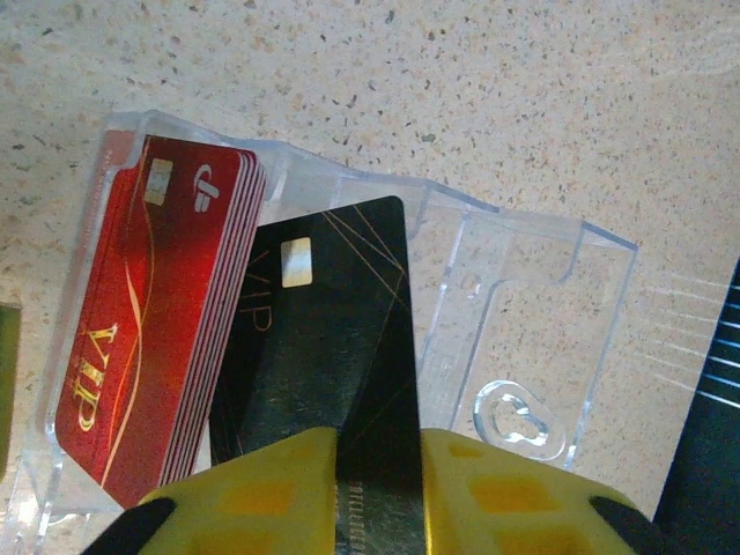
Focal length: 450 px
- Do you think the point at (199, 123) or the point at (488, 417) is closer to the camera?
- the point at (199, 123)
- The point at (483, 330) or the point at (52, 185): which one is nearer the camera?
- the point at (52, 185)
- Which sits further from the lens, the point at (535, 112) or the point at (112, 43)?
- the point at (535, 112)
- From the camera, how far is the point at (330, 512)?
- approximately 8.1 centimeters
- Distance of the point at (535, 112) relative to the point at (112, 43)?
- approximately 18.1 centimeters
